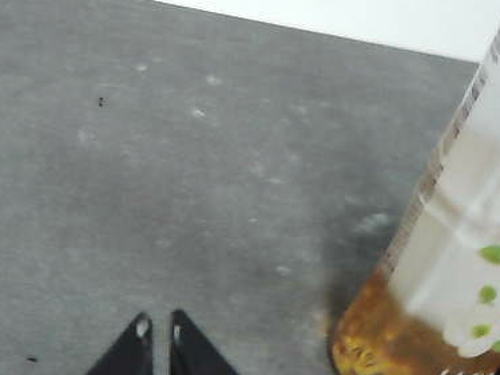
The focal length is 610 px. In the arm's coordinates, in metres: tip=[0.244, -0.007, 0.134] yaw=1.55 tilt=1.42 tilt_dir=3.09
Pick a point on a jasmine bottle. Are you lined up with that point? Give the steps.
Jasmine bottle: at (468, 265)
Going straight down, the gripper lands: below the image
Error right in the image ≈ 0.113 m
Error up in the image ≈ 0.080 m
Image right, in the arm's axes = (cos(yaw), sin(yaw)) = (cos(1.55), sin(1.55)) = (0.021, 1.000)
Image up, in the arm's axes = (-sin(yaw), cos(yaw)) = (-1.000, 0.021)
Move = error right × image right + error up × image up = 0.113 × (0.021, 1.000) + 0.080 × (-1.000, 0.021) = (-0.078, 0.115) m
Target = tip + move = (0.244, -0.007) + (-0.078, 0.115) = (0.166, 0.108) m
Length of the move = √((-0.078)² + 0.115²) = 0.139 m
Lined up (within 0.02 m)? 0.139 ≥ 0.02, so no
